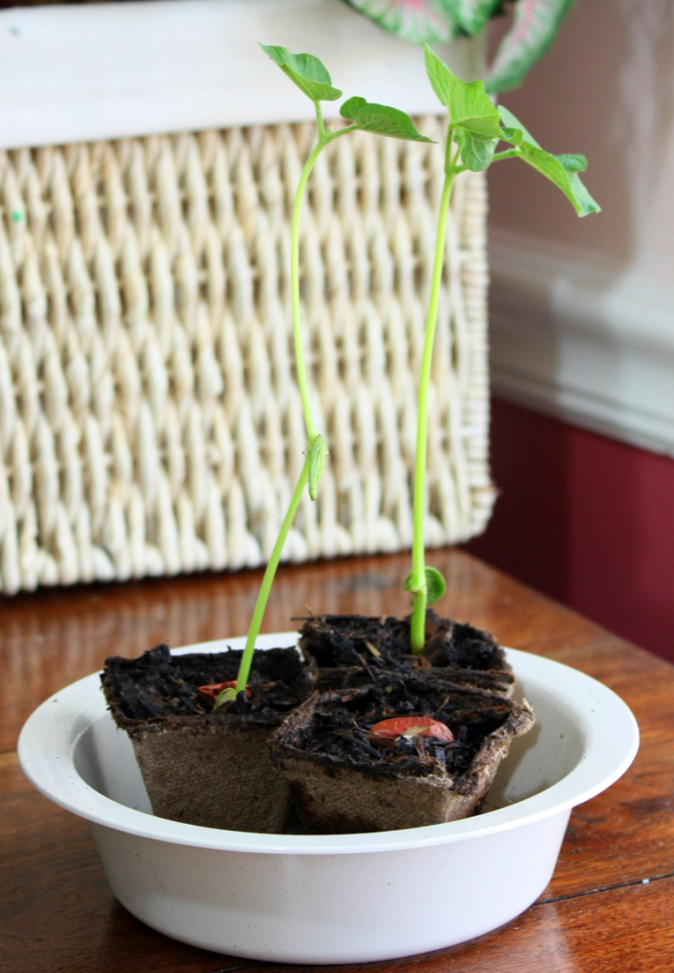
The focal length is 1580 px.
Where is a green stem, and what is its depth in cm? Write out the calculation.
Position in the image: (306, 409)
Endpoints: (242, 691), (316, 107)
Apparent span = √((316 − 242)² + (691 − 107)²) = 589 px
True span ≈ 19.5 cm
Distance from the camera = focal length × true span ÷ apparent span = 1580 × 19.5 ÷ 589 = 52.3 cm
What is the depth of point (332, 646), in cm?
55.2
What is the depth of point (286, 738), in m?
0.491
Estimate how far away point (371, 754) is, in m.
0.487
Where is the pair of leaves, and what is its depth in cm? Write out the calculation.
Position in the image: (500, 127)
Endpoints: (426, 67), (597, 209)
Apparent span = √((597 − 426)² + (209 − 67)²) = 222 px
True span ≈ 7.0 cm
Distance from the camera = focal length × true span ÷ apparent span = 1580 × 7.0 ÷ 222 = 49.8 cm
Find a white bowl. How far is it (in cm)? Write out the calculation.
Position in the image: (335, 870)
Endpoints: (96, 842), (632, 759)
Apparent span = √((632 − 96)² + (842 − 759)²) = 542 px
True span ≈ 16.9 cm
Distance from the camera = focal length × true span ÷ apparent span = 1580 × 16.9 ÷ 542 = 49.3 cm
